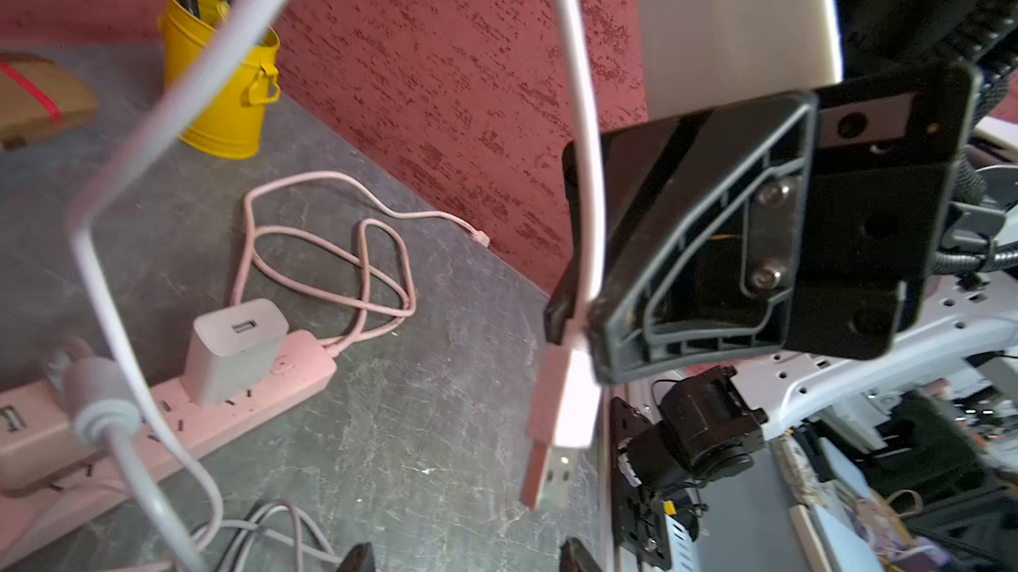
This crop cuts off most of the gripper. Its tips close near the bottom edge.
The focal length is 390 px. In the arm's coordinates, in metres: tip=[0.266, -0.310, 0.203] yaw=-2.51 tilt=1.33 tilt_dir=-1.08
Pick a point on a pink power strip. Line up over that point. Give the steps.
Pink power strip: at (288, 373)
Where the gripper would land: (467, 559)
Gap right in the image ~ -0.059 m
Gap up in the image ~ 0.158 m
Image right, in the arm's axes = (cos(yaw), sin(yaw)) = (cos(-2.51), sin(-2.51)) = (-0.807, -0.590)
Image up, in the arm's axes = (-sin(yaw), cos(yaw)) = (0.590, -0.807)
Move = gap right * image right + gap up * image up = -0.059 * (-0.807, -0.590) + 0.158 * (0.590, -0.807) = (0.141, -0.093) m
Target = tip + move = (0.266, -0.310) + (0.141, -0.093) = (0.407, -0.403) m
Length of the move = sqrt(0.141**2 + (-0.093)**2) = 0.169 m
Lined up to begin with (within 0.02 m)? 0.169 >= 0.02, so no
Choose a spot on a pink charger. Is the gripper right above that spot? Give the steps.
Pink charger: at (25, 435)
Where the gripper would land: (467, 559)
Gap right in the image ~ -0.140 m
Gap up in the image ~ 0.056 m
Image right, in the arm's axes = (cos(yaw), sin(yaw)) = (cos(-2.51), sin(-2.51)) = (-0.807, -0.590)
Image up, in the arm's axes = (-sin(yaw), cos(yaw)) = (0.590, -0.807)
Move = gap right * image right + gap up * image up = -0.140 * (-0.807, -0.590) + 0.056 * (0.590, -0.807) = (0.146, 0.037) m
Target = tip + move = (0.266, -0.310) + (0.146, 0.037) = (0.412, -0.273) m
Length of the move = sqrt(0.146**2 + 0.037**2) = 0.151 m
Lined up (within 0.02 m)? 0.151 >= 0.02, so no
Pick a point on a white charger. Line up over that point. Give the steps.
White charger: at (233, 350)
Where the gripper would land: (467, 559)
Gap right in the image ~ -0.088 m
Gap up in the image ~ 0.118 m
Image right, in the arm's axes = (cos(yaw), sin(yaw)) = (cos(-2.51), sin(-2.51)) = (-0.807, -0.590)
Image up, in the arm's axes = (-sin(yaw), cos(yaw)) = (0.590, -0.807)
Move = gap right * image right + gap up * image up = -0.088 * (-0.807, -0.590) + 0.118 * (0.590, -0.807) = (0.141, -0.043) m
Target = tip + move = (0.266, -0.310) + (0.141, -0.043) = (0.407, -0.353) m
Length of the move = sqrt(0.141**2 + (-0.043)**2) = 0.147 m
Lined up to begin with (within 0.02 m)? 0.147 >= 0.02, so no
